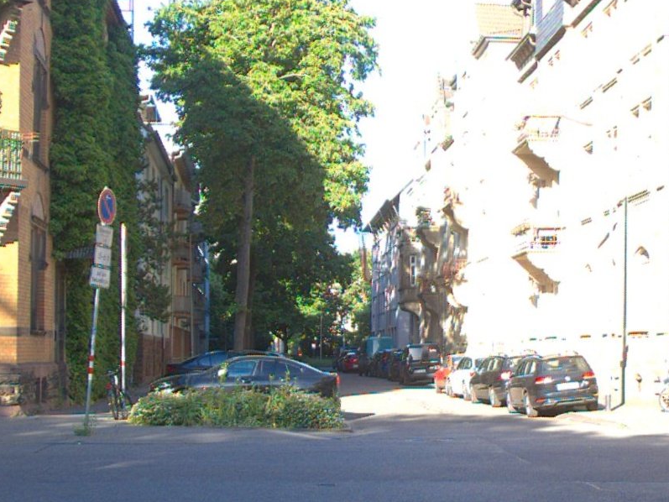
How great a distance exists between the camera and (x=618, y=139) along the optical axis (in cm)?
3759

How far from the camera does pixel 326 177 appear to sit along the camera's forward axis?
4770 centimetres

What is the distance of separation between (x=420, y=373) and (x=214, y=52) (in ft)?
57.0

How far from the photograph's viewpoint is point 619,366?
3677 cm

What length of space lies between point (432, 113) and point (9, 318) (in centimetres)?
5448

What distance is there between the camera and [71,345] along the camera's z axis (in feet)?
112

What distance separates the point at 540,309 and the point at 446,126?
26827 mm

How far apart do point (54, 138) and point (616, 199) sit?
54.9 ft

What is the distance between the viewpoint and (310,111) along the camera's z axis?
164 ft

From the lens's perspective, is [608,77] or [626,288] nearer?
[626,288]

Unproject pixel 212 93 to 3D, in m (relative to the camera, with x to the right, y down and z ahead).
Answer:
(-4.11, -5.09, 46.91)

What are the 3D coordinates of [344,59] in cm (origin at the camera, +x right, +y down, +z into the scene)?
(42, -684, 5160)

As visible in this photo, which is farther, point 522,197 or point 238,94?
point 522,197

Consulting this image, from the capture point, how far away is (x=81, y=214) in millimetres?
31998

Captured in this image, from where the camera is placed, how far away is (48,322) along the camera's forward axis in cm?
3090

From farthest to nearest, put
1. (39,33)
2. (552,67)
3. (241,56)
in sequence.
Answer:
(241,56) → (552,67) → (39,33)

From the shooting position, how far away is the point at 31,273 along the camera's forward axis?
29051 millimetres

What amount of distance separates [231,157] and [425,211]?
2693 cm

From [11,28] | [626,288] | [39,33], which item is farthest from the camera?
[626,288]

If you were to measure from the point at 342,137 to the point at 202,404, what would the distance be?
73.4 ft

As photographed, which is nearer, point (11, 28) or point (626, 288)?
point (11, 28)

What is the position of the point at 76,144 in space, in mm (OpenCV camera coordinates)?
(-5930, -2315, 31990)

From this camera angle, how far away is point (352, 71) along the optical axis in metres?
50.8
